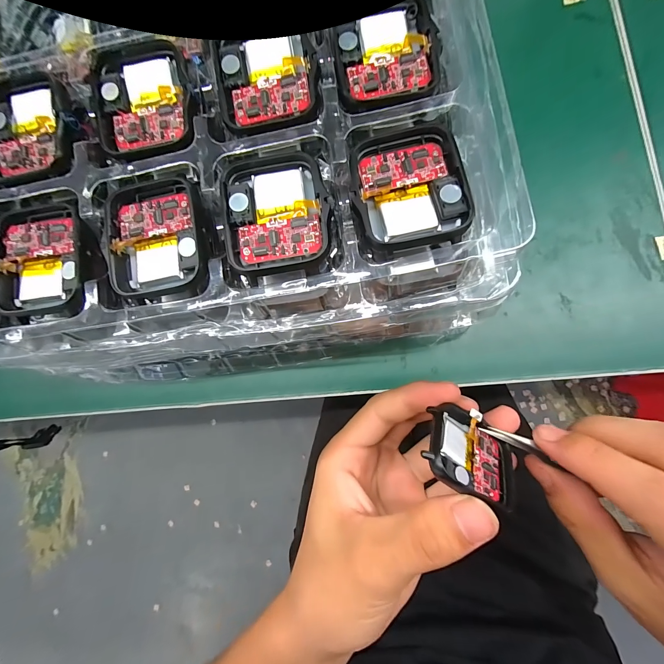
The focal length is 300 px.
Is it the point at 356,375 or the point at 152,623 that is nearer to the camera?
the point at 356,375

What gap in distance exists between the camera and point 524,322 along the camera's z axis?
0.191 m

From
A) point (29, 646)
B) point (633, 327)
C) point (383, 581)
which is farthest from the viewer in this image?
point (29, 646)

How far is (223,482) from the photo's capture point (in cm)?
88.1

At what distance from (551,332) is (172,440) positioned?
37.91 inches

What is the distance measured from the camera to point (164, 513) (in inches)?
33.95

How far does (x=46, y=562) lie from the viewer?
2.777 feet

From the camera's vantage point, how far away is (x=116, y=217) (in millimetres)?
117

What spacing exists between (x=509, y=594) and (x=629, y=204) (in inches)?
12.67

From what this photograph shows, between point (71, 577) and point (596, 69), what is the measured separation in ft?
4.571

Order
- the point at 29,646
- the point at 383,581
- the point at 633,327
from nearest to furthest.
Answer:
1. the point at 383,581
2. the point at 633,327
3. the point at 29,646

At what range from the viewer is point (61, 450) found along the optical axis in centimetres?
91.0

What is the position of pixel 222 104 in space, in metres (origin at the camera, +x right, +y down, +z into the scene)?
(-0.041, -0.085, 0.112)

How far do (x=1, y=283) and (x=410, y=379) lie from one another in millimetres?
202

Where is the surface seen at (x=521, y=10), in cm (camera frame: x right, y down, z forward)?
(13.8, -23.4, 21.3)

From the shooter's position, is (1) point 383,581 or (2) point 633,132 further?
(2) point 633,132

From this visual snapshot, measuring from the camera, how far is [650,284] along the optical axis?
7.23 inches

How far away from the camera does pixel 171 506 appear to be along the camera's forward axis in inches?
34.14

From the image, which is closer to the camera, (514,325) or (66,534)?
(514,325)

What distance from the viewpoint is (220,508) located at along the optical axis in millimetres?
869

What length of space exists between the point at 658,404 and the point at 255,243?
1.034 meters

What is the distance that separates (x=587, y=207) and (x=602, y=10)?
149 millimetres

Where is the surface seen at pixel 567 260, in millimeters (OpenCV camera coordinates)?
(151, -46, 192)
